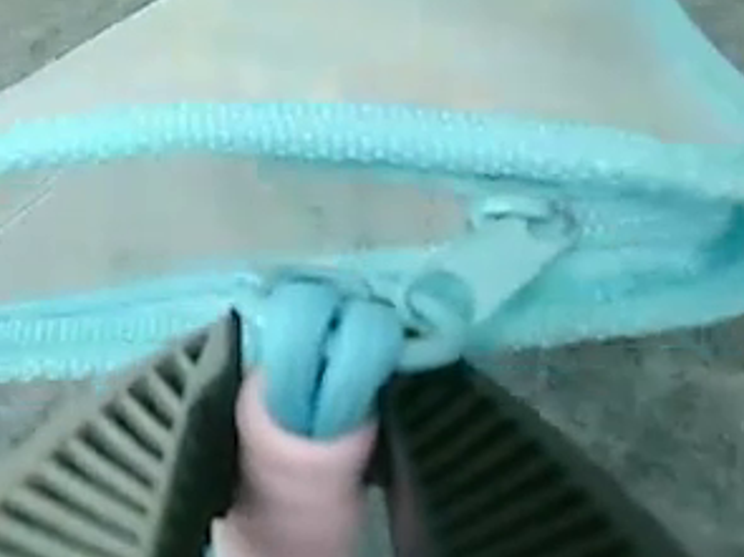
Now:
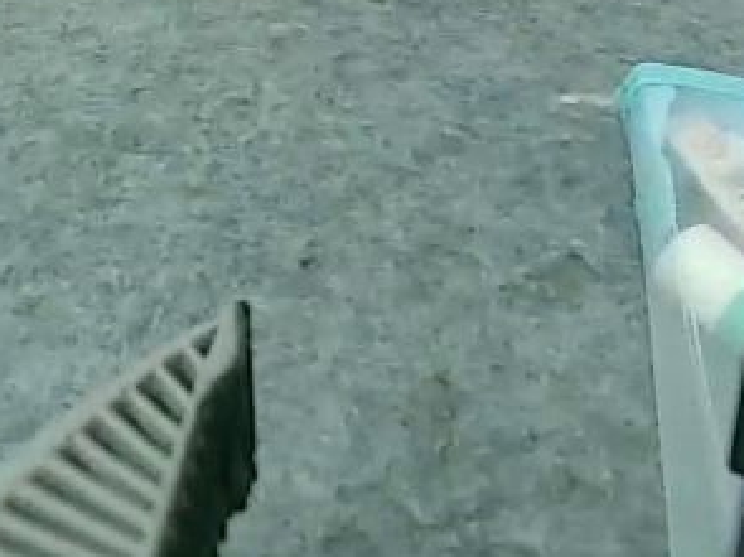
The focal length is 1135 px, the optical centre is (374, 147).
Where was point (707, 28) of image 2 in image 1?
out of view
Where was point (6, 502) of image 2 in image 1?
on the gripper
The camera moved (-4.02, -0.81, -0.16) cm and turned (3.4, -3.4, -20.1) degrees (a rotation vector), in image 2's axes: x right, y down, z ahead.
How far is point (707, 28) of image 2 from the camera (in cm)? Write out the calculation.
In image 1: out of view, so can't triangulate
Estimated depth ≈ 39.5 cm
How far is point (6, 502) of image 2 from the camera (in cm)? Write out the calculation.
In image 1: it moves with the camera, so can't triangulate
Estimated depth ≈ 9.5 cm
